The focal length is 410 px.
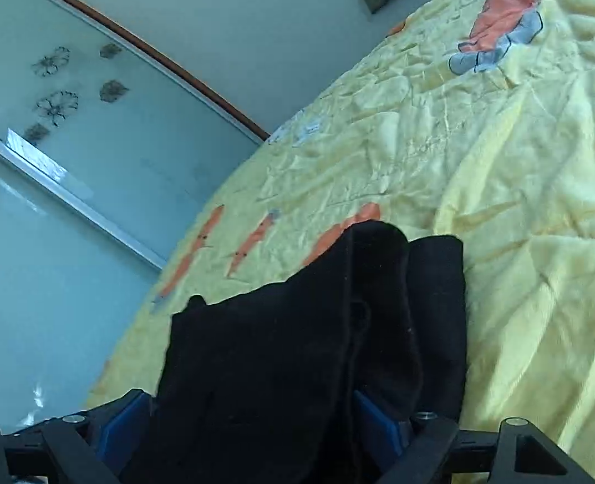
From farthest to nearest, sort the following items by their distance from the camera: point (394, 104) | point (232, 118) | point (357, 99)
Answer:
point (232, 118)
point (357, 99)
point (394, 104)

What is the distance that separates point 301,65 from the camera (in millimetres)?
1518

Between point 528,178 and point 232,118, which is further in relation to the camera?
point 232,118

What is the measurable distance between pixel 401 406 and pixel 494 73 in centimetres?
23.7

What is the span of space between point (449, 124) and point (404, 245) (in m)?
0.149

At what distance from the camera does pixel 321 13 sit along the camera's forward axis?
1.332 m

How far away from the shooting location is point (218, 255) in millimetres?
556

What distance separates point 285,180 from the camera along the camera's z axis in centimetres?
53.0

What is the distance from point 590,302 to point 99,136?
147.8 cm

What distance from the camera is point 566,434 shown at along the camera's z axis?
0.287ft

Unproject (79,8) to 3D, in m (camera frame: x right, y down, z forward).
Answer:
(-0.922, -1.092, 1.461)

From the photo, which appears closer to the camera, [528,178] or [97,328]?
[528,178]

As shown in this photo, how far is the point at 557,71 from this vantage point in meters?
0.196

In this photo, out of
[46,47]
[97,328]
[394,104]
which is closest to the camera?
[394,104]

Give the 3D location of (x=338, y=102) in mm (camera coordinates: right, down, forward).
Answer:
(63, -206, 589)

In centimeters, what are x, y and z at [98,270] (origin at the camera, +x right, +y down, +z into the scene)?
(-59.6, 7.5, 115.0)

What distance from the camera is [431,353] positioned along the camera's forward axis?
13.0 centimetres

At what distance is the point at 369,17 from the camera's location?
4.231 feet

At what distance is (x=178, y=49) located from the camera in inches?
62.74

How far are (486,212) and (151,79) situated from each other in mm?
1667

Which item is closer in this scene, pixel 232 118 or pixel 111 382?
pixel 111 382

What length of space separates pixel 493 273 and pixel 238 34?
1599 millimetres

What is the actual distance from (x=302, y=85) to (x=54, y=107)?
941 millimetres
